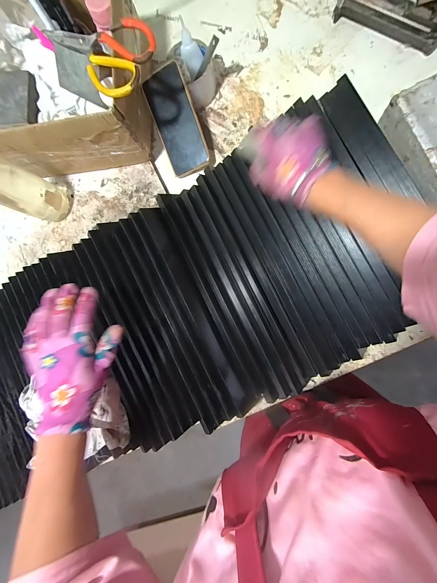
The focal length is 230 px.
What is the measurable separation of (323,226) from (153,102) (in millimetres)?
380

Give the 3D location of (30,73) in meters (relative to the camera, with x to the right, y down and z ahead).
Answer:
(-0.352, -0.410, 0.425)

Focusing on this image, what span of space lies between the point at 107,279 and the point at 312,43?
0.58m

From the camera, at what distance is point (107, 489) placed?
1.58 meters

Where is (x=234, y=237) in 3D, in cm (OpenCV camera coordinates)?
(2.8, -9.3, 38.9)

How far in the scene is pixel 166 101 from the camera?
0.41 meters

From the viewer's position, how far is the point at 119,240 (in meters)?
0.41

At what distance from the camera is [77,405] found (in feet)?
0.90

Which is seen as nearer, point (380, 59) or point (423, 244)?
point (423, 244)

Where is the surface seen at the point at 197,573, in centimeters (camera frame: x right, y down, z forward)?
(-1.9, 25.0, 20.0)

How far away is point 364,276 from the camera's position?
0.35 m

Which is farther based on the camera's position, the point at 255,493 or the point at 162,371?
the point at 162,371

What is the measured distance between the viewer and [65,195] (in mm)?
485

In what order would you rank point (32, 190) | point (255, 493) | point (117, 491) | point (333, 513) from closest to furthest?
point (333, 513) → point (255, 493) → point (32, 190) → point (117, 491)

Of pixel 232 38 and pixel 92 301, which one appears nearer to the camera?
pixel 92 301

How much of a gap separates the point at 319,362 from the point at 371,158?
330 millimetres

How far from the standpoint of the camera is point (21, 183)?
1.255 ft

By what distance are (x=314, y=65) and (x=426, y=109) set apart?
0.727 ft

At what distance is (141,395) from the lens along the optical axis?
0.40 metres

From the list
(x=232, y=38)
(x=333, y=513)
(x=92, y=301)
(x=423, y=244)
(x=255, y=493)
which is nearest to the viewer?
(x=333, y=513)

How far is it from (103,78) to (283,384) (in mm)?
573

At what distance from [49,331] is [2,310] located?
11.35 inches

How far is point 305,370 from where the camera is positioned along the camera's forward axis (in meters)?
0.36
